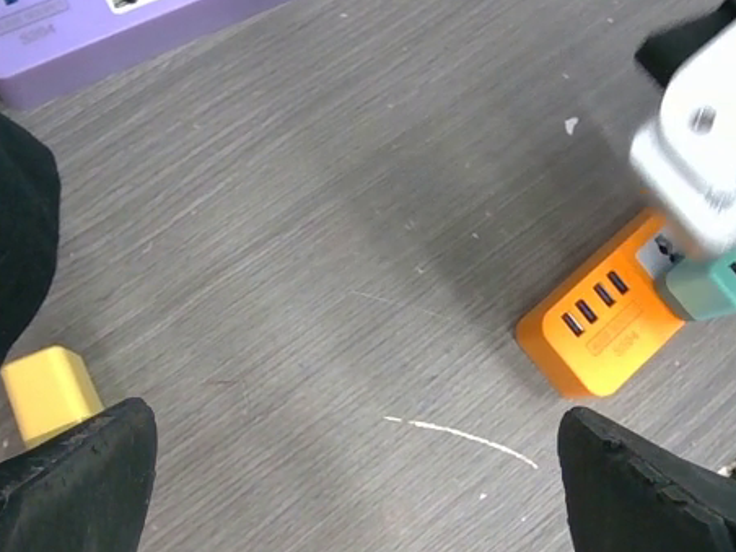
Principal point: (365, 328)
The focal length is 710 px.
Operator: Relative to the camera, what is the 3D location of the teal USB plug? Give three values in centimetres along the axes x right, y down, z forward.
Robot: (14.4, -1.6, 29.4)
